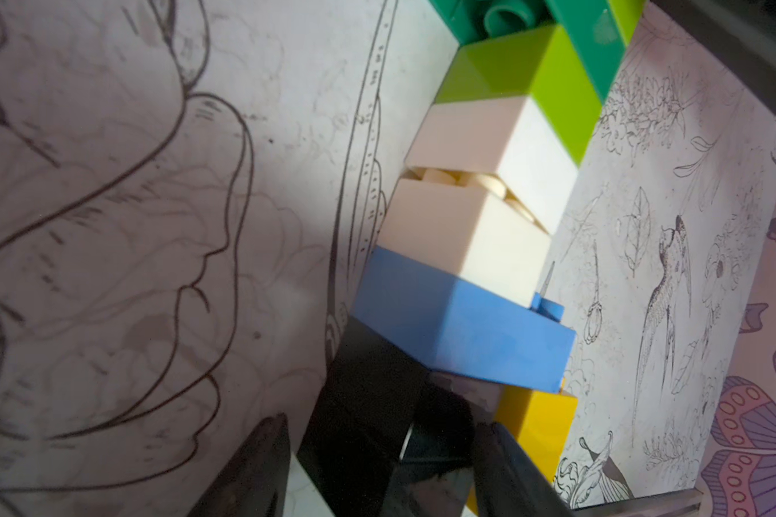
In the end effector's frame, the giraffe at pixel column 463, row 327's up/down displacement from the approach line is 1 inch up.
